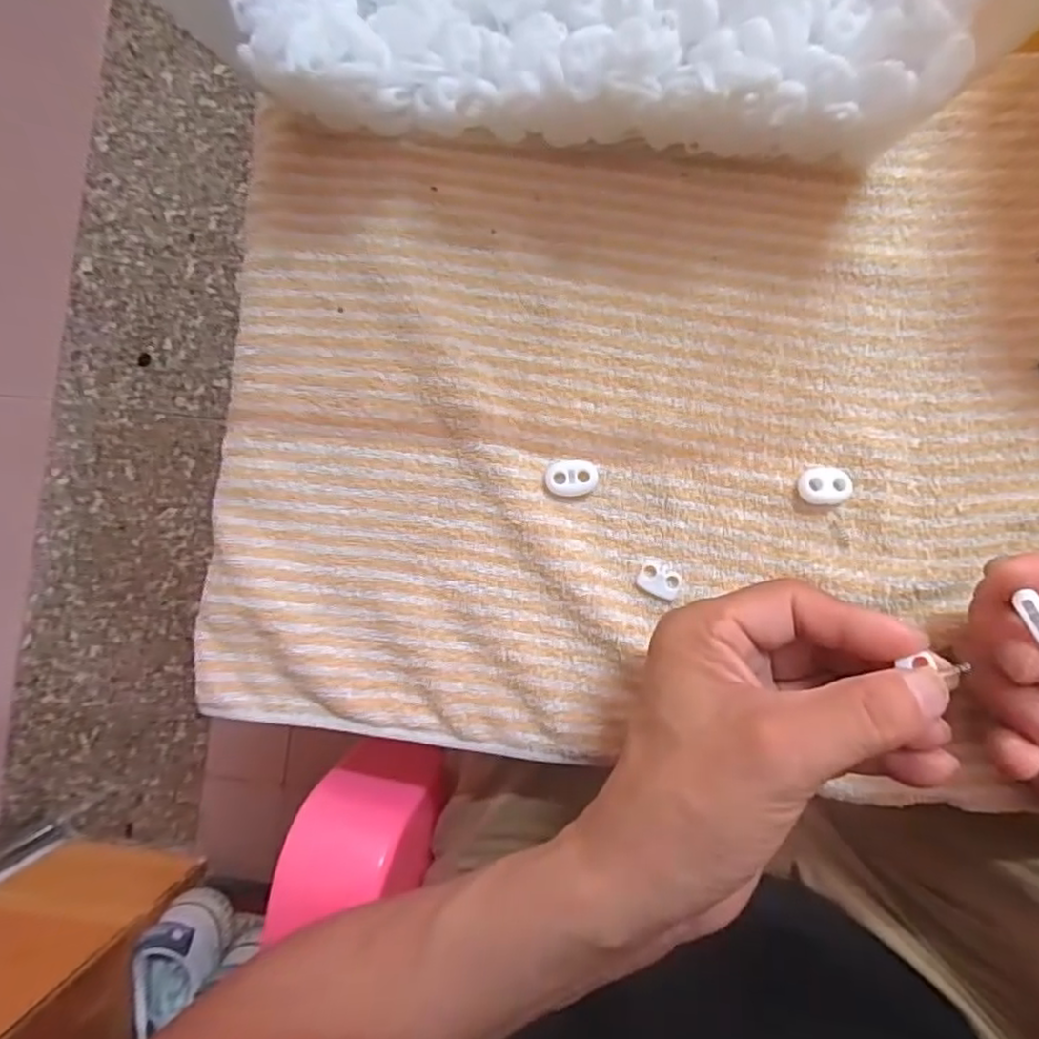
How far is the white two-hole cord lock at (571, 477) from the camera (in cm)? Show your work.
Opposite edges: (543, 479), (599, 479)
True size ~ 2.4 cm
Apparent size = 599 - 543 = 56 px
Focal length ~ 670 px
Depth = focal length * true size / apparent size = 670 * 2.4 / 56 = 28.7 cm
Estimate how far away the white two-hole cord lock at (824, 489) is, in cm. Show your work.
Opposite edges: (796, 486), (853, 486)
True size ~ 2.4 cm
Apparent size = 853 - 796 = 57 px
Depth = focal length * true size / apparent size = 670 * 2.4 / 57 = 28.2 cm
